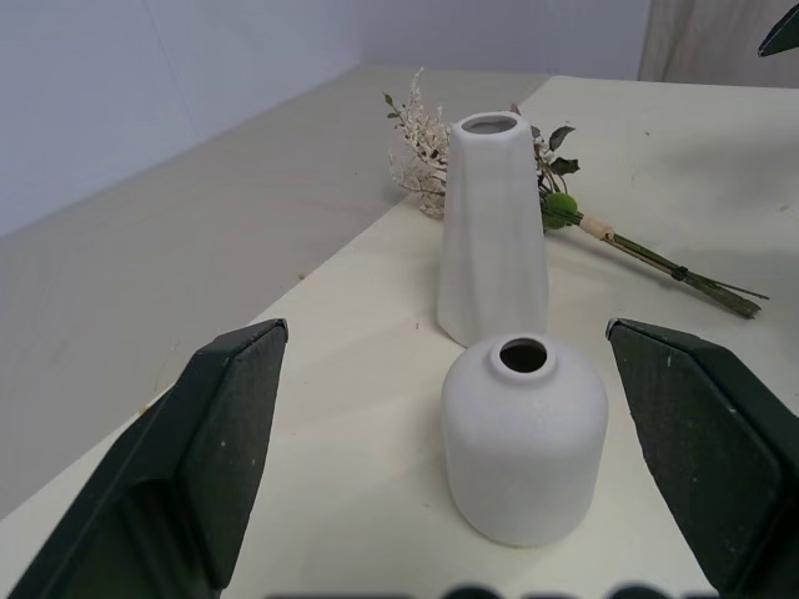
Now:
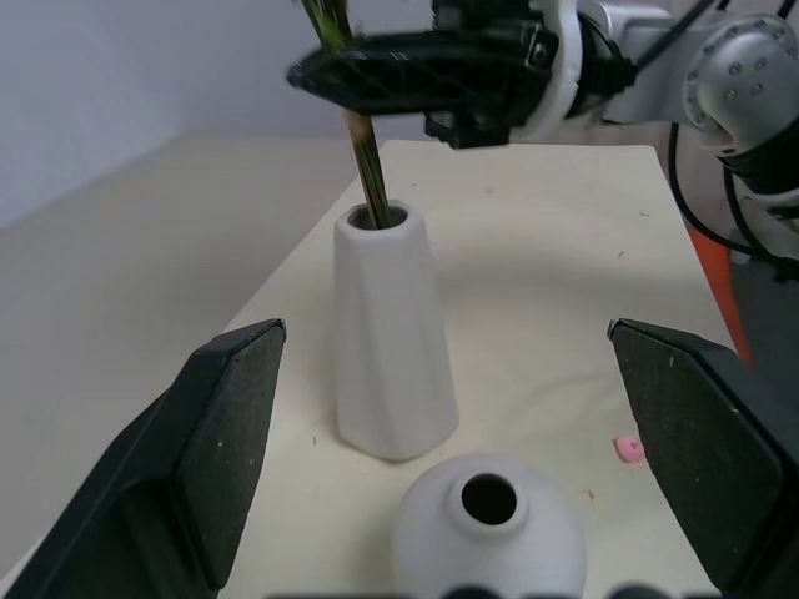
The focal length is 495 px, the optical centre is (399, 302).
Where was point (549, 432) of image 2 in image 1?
hidden
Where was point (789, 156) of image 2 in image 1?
out of view
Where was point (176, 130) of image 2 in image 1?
[355, 58]
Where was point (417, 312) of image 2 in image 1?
[514, 215]
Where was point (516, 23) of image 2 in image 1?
out of view
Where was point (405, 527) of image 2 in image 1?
[454, 370]
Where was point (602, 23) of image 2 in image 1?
out of view
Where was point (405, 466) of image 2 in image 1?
hidden
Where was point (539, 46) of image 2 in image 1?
out of view
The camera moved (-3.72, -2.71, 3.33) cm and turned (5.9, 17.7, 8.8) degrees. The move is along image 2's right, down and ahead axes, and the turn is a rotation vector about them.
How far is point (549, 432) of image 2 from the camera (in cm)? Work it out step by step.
Same point in image 1: hidden, so can't triangulate
Estimated depth ≈ 29.8 cm
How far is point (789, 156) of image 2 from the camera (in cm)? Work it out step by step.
Same point in image 1: out of view, so can't triangulate
Estimated depth ≈ 26.1 cm
